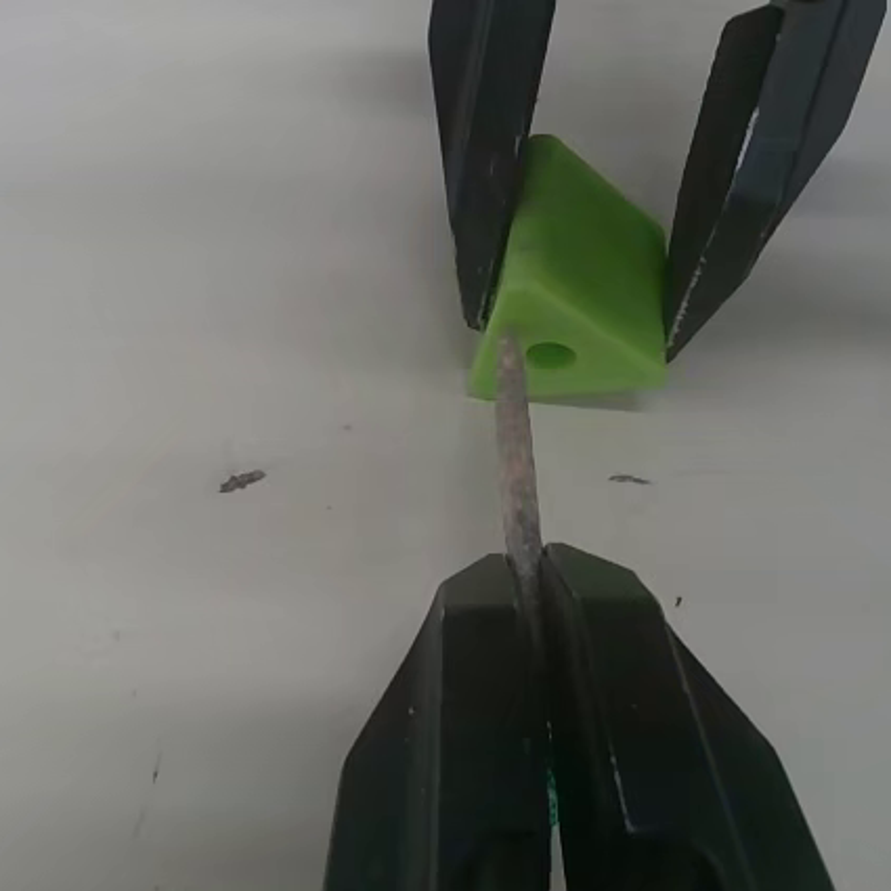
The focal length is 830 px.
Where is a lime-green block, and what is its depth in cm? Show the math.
Pixel: (583, 271)
Edge pixels: (568, 149), (568, 395)
Apparent size = 395 - 149 = 246 px
Real size ~ 3.9 cm
Depth = focal length * real size / apparent size = 830 * 3.9 / 246 = 13.2 cm
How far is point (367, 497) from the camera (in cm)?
14.0
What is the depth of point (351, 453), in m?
0.144
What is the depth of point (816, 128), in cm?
10.5
